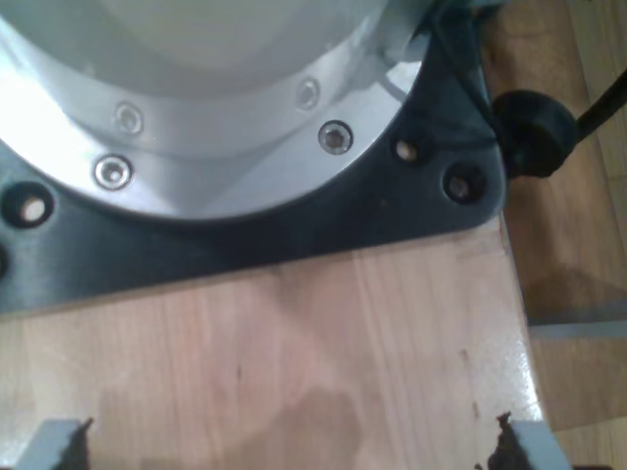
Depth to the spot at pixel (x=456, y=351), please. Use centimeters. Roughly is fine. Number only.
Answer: 18
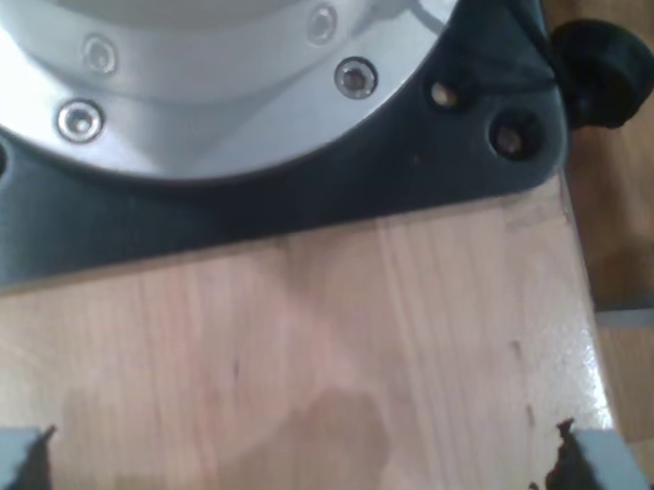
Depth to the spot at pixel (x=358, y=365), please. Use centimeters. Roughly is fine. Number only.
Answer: 18
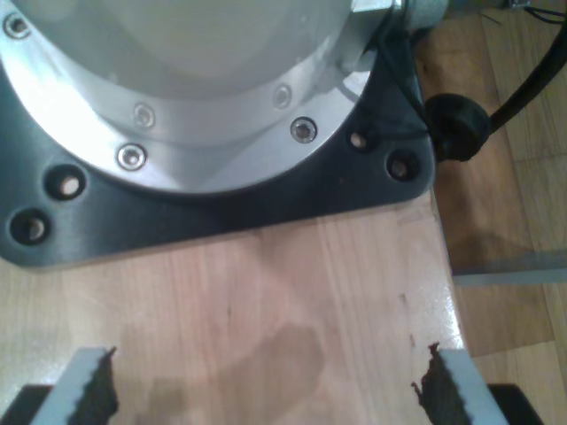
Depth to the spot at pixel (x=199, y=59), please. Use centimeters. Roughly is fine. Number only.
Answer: 8
